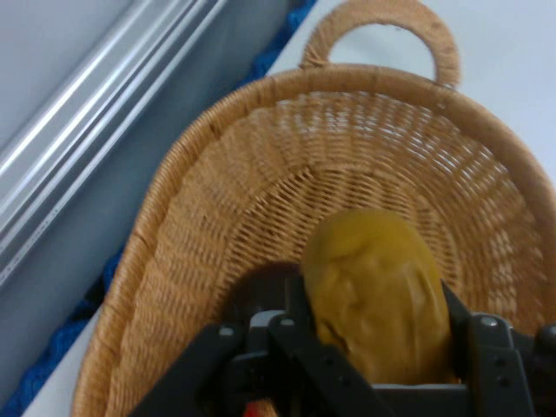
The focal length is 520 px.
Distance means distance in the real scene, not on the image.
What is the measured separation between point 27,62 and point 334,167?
1.065ft

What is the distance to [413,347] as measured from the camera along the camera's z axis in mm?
138

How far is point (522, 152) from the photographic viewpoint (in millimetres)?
353

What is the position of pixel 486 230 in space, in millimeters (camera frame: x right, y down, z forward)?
(145, 16, 371)

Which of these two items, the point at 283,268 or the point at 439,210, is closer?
the point at 283,268

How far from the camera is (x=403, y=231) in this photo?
160 mm

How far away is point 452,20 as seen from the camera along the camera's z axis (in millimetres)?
481

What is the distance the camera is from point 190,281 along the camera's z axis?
0.371 metres

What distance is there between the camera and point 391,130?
404 millimetres

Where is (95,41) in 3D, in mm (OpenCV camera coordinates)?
(-199, -182, 578)

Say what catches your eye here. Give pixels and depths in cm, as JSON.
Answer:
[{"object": "pepper", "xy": [378, 292], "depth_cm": 14.3}]

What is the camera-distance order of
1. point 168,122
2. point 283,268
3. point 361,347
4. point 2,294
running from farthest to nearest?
point 168,122, point 2,294, point 283,268, point 361,347

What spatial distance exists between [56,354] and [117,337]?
0.320 m

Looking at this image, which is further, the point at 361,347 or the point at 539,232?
the point at 539,232

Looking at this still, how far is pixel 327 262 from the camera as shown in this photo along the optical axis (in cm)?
15.1

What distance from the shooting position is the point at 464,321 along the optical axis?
143 mm

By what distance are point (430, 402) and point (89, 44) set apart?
56.4 centimetres

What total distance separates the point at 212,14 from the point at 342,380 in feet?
2.063
